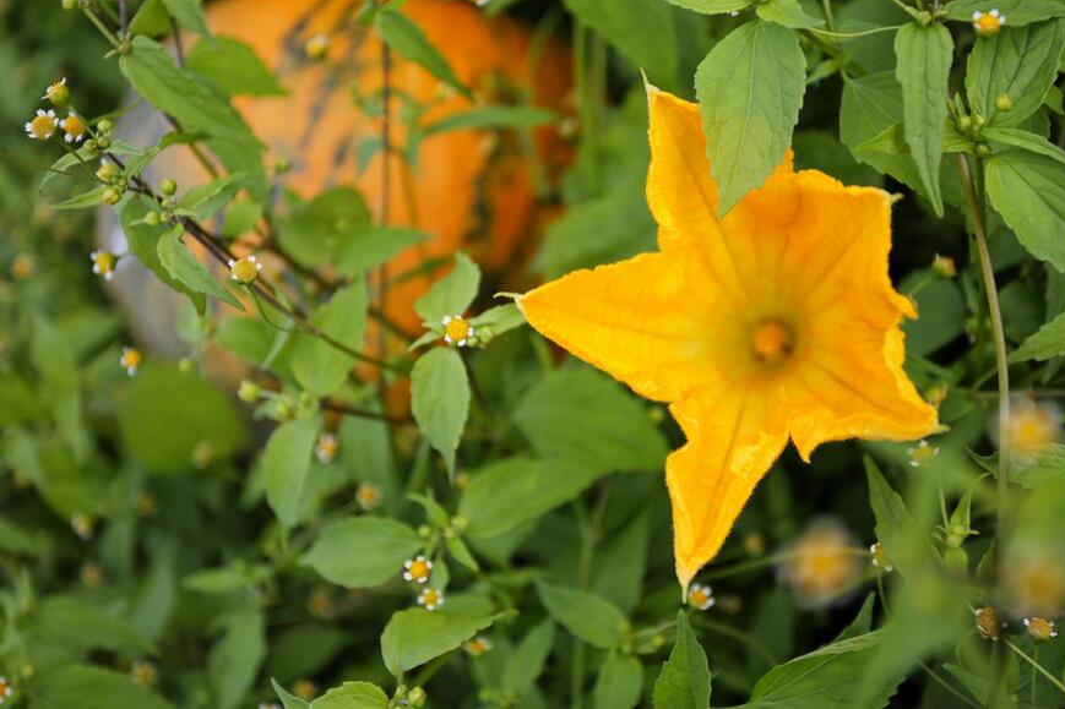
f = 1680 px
<question>Would you mind estimating how wide the orange pumpkin @ 333,123 is? I need it in mm.</question>
<answer>170</answer>
<question>Estimate the camera's range to the green leaf @ 750,105. I need it in mm.</question>
<answer>407</answer>
<question>Tell me how wide the green leaf @ 750,105 is. I need it in mm.</question>
<answer>24</answer>
